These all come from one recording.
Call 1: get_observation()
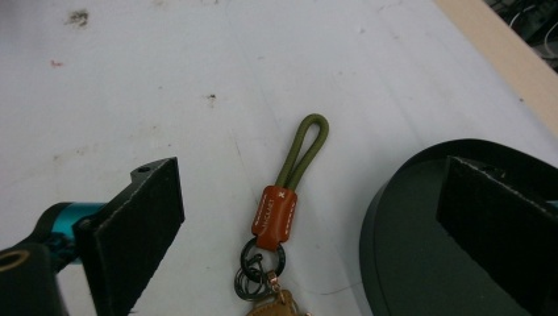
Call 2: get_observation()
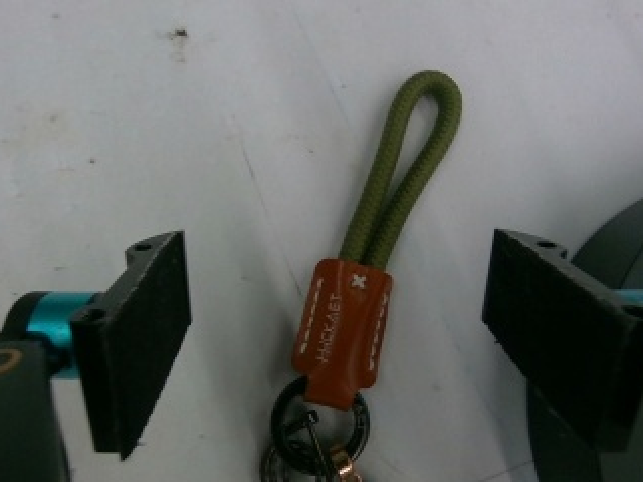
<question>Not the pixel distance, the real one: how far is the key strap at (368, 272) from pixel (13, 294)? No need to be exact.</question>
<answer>108 mm.</answer>
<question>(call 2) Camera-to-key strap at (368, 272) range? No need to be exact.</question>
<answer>124 mm.</answer>
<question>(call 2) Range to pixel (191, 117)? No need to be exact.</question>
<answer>141 mm.</answer>
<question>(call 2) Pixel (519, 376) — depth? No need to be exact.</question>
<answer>133 mm.</answer>
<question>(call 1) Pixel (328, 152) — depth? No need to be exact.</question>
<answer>215 mm.</answer>
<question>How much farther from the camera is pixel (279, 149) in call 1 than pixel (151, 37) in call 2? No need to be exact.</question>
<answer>69 mm.</answer>
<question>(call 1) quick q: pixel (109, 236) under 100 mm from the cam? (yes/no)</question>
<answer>Yes.</answer>
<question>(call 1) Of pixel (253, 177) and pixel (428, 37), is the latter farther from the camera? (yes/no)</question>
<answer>Yes.</answer>
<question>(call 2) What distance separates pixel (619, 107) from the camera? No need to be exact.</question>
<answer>151 mm.</answer>
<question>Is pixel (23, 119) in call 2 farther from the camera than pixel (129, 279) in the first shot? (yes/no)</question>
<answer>Yes.</answer>
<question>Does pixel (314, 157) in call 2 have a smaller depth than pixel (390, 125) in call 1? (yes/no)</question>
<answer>Yes.</answer>
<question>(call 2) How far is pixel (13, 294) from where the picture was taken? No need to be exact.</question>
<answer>127 mm.</answer>
